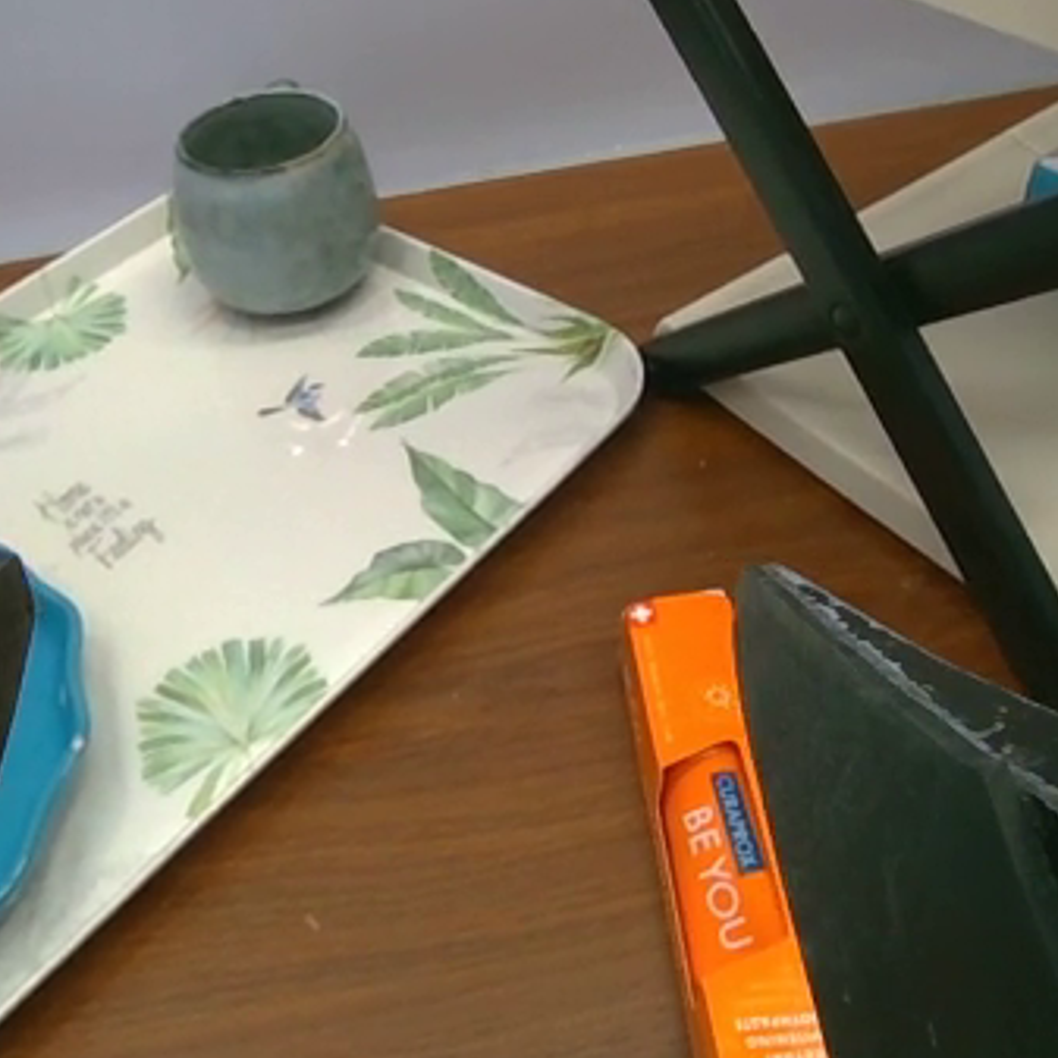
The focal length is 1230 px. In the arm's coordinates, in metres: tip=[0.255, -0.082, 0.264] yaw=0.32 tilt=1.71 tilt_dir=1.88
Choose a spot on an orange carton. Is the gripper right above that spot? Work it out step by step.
Orange carton: pixel (733, 886)
Going straight down, the gripper lands: below the picture
Offset right in the picture ≈ 0.066 m
Offset up in the picture ≈ 0.075 m
Picture right, in the arm's axes = (cos(yaw), sin(yaw)) = (cos(0.32), sin(0.32)) = (0.949, 0.315)
Picture up, in the arm's axes = (-sin(yaw), cos(yaw)) = (-0.315, 0.949)
Move = offset right · picture right + offset up · picture up = 0.066 · (0.949, 0.315) + 0.075 · (-0.315, 0.949) = (0.039, 0.092) m
New position = tip + move = (0.255, -0.082) + (0.039, 0.092) = (0.294, 0.010) m
Length of the move = √(0.039² + 0.092²) = 0.100 m
Lined up (within 0.02 m)? 0.100 ≥ 0.02, so no
